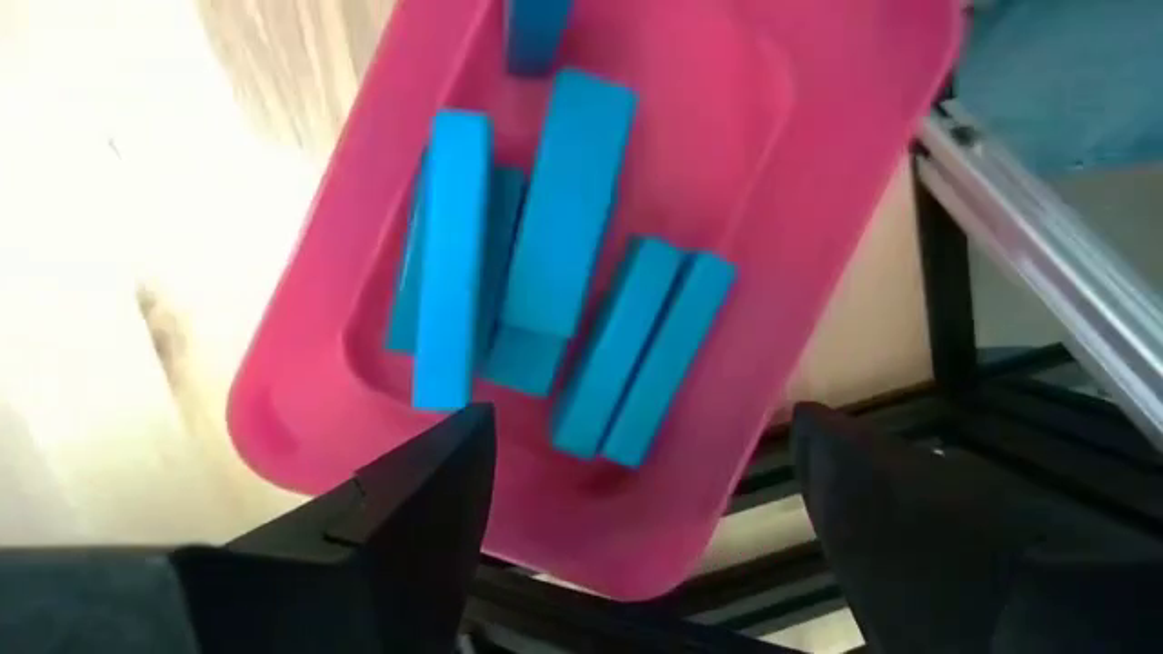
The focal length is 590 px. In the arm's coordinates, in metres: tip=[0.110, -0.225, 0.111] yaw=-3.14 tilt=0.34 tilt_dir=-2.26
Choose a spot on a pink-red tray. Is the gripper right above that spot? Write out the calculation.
Pink-red tray: pixel (309, 436)
Going straight down, the gripper lands at: (561, 370)
Offset right in the picture ≈ -0.072 m
Offset up in the picture ≈ -0.014 m
Picture right, in the arm's axes = (cos(yaw), sin(yaw)) = (cos(-3.14), sin(-3.14)) = (-1.000, -0.002)
Picture up, in the arm's axes = (-sin(yaw), cos(yaw)) = (0.002, -1.000)
Move = offset right · picture right + offset up · picture up = -0.072 · (-1.000, -0.002) + (-0.014) · (0.002, -1.000) = (0.072, 0.014) m
Goal = tip + move = (0.110, -0.225) + (0.072, 0.014) = (0.182, -0.211) m
Distance to move = √(0.072² + 0.014²) = 0.073 m
Lined up (within 0.02 m)? 0.073 ≥ 0.02, so no
